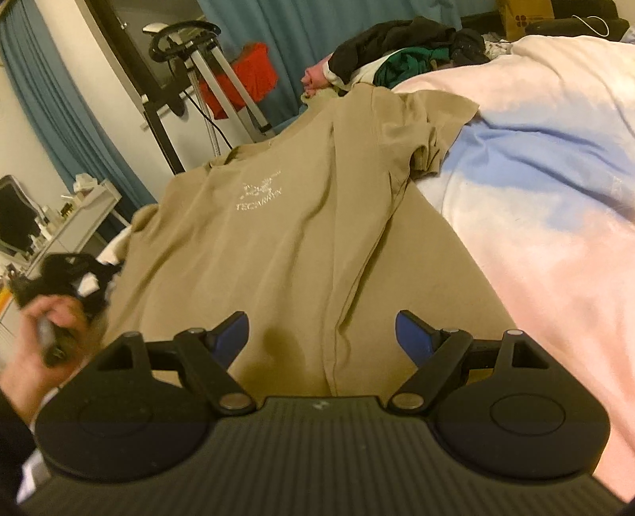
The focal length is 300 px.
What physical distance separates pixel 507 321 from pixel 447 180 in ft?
0.47

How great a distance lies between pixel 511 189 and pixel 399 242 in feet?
0.34

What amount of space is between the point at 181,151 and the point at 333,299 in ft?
5.29

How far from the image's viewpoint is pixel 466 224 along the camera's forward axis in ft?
0.63

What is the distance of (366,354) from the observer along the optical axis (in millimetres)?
154

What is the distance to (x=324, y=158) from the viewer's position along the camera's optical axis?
314 mm

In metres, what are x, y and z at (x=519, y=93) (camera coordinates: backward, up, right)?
(-0.272, 0.192, 0.247)

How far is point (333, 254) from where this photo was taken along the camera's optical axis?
8.58 inches

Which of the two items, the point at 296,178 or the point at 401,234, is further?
the point at 296,178

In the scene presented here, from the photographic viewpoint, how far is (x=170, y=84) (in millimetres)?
1300

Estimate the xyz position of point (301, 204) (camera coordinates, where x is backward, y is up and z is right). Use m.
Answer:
(-0.283, 0.040, -0.021)

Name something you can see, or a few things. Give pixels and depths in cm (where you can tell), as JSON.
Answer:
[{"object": "shelf", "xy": [83, 210], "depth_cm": 112.5}, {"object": "cardboard box", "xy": [523, 12]}]

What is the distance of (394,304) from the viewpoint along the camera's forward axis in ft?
0.56

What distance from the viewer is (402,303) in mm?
169

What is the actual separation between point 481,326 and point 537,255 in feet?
0.21

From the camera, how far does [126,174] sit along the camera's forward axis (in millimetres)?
1422

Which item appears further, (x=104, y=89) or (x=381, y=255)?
(x=104, y=89)

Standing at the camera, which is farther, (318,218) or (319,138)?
(319,138)
